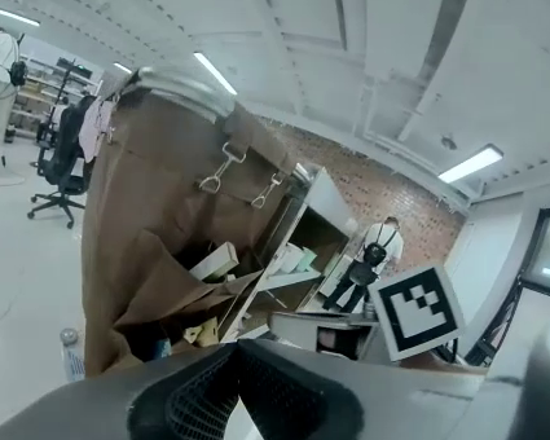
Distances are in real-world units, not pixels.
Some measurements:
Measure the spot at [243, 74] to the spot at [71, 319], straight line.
approx. 3.99 m

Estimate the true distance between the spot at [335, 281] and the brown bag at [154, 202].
approx. 2.95 m

